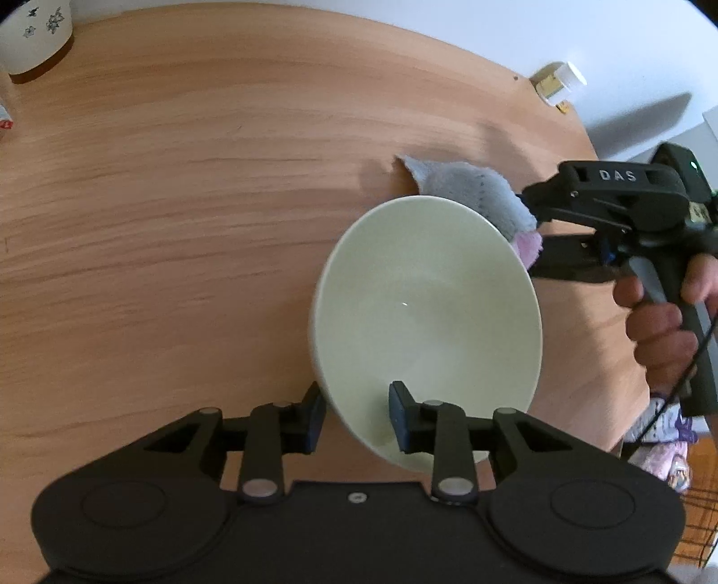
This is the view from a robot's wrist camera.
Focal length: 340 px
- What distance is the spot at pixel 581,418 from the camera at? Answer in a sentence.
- The spot at pixel 581,418 appears at a camera distance of 0.234 m.
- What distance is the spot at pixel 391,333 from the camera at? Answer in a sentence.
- The spot at pixel 391,333 appears at a camera distance of 0.147 m.
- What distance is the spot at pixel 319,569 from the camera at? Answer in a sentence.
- The spot at pixel 319,569 appears at a camera distance of 0.037 m.
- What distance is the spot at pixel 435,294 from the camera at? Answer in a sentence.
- The spot at pixel 435,294 appears at a camera distance of 0.156 m.
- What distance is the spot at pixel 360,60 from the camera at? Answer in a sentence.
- The spot at pixel 360,60 appears at a camera distance of 0.216 m.
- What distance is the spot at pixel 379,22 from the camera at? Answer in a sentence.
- The spot at pixel 379,22 appears at a camera distance of 0.239 m.
